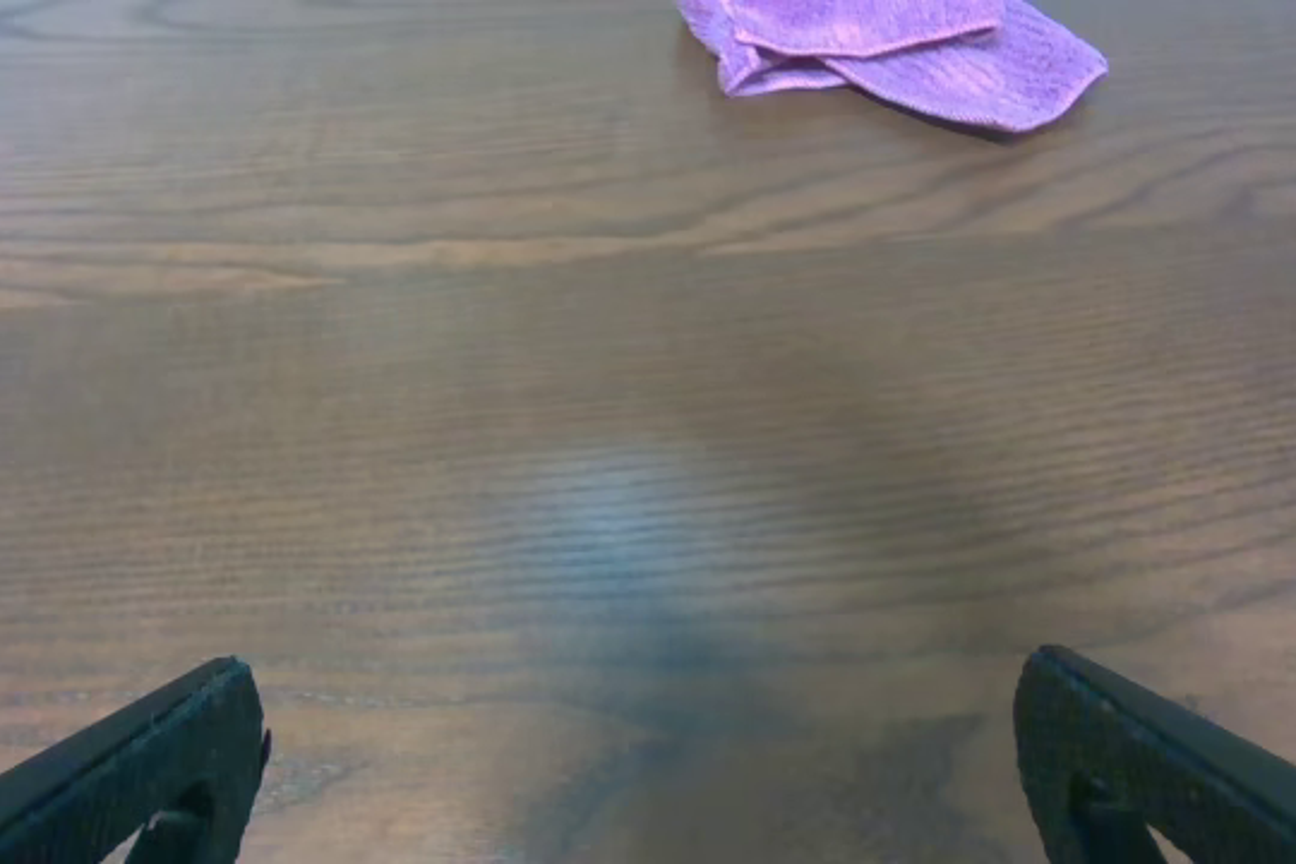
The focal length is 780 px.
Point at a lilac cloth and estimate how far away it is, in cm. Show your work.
Pixel: (973, 61)
Edge pixels: (718, 66), (1105, 66)
Size in the image = 1105 - 718 = 387 px
Actual size ~ 17.5 cm
Distance from the camera = focal length * actual size / size in the image = 780 * 17.5 / 387 = 35.3 cm
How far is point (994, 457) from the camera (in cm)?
24.3
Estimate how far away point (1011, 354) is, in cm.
26.7
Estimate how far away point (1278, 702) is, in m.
0.195
